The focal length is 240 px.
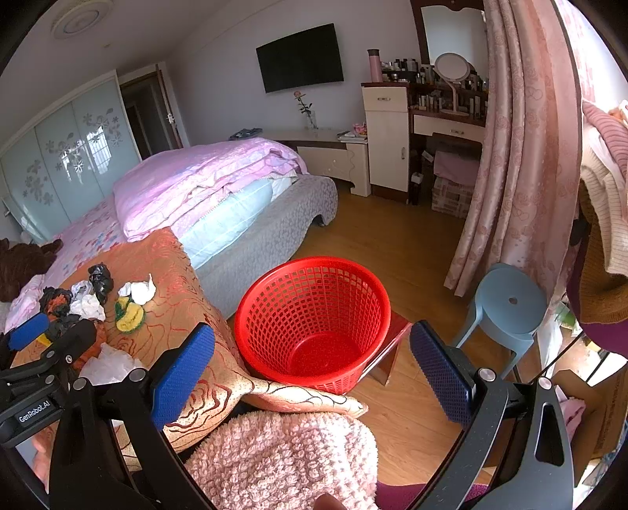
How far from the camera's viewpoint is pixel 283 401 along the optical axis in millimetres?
227

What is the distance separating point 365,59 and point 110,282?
191.0 cm

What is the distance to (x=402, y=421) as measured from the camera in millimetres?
581

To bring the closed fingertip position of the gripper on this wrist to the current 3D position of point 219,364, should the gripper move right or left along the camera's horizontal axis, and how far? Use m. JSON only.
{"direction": "left", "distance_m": 0.092}

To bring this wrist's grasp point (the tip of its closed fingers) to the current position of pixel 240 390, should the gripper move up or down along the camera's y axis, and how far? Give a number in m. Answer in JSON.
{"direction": "down", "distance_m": 0.087}

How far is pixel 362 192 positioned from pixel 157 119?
353.6 cm

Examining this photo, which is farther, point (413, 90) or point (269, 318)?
point (413, 90)

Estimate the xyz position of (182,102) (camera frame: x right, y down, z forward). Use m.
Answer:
(-2.201, -2.636, 3.031)

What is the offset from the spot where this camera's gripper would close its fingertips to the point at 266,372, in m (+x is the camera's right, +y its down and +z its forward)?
(-0.051, 0.090, 0.115)

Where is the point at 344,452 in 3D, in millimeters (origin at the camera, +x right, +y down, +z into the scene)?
(34, 199, 188)

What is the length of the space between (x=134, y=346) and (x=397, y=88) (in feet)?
4.79

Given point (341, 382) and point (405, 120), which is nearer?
point (341, 382)

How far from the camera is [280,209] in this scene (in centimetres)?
108.7

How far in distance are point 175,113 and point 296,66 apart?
2953mm

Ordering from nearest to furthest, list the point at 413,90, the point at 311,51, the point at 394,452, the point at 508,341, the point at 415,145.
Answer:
the point at 508,341
the point at 394,452
the point at 413,90
the point at 415,145
the point at 311,51

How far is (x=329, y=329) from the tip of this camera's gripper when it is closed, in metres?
0.35

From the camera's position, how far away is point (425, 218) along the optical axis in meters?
1.32

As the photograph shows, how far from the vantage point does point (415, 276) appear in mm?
1004

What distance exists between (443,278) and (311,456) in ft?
3.24

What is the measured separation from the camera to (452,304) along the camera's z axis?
0.85m

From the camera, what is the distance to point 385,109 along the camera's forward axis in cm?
113.8

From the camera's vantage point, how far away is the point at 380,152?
1358 millimetres

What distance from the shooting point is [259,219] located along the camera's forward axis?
105.2 centimetres

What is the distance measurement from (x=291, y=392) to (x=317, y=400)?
0.05 m

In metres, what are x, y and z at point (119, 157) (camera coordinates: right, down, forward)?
(-2.814, -1.469, 2.458)

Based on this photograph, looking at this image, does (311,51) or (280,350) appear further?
(311,51)

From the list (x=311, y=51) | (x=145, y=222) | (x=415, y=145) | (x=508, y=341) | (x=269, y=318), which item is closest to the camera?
(x=269, y=318)
